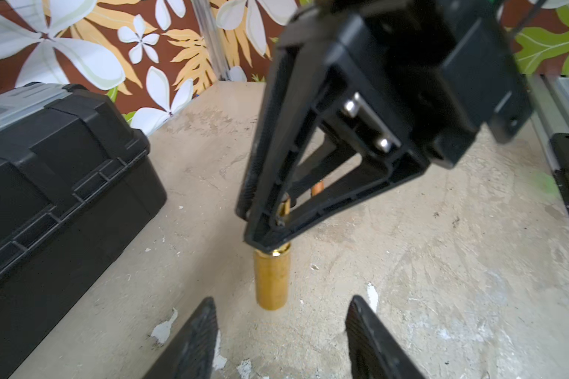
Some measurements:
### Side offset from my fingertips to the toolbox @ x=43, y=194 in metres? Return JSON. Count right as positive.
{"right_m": -0.239}

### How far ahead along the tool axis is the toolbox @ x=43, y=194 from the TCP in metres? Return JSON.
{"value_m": 0.149}

